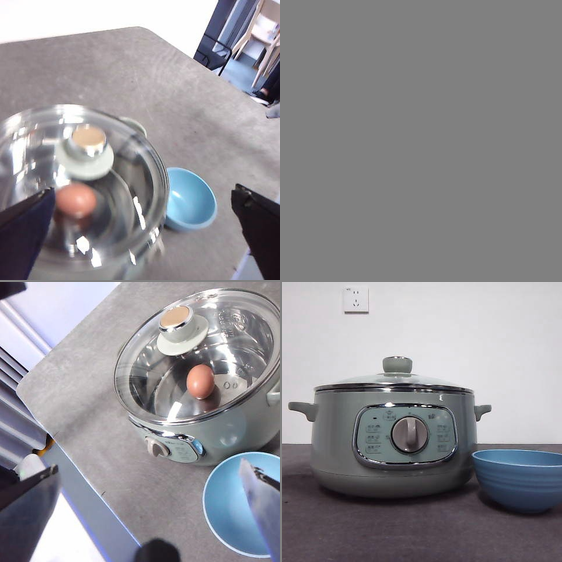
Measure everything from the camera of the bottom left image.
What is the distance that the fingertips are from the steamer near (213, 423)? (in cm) The steamer near (213, 423) is 17.8cm away.
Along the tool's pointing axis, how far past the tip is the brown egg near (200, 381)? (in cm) Roughly 26.0cm ahead of the tips.
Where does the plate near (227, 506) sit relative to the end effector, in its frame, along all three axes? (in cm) 9.8cm to the right, 15.7cm down and 16.5cm forward to reach the plate near (227, 506).
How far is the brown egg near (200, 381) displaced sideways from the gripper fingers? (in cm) Approximately 7.0cm to the right.
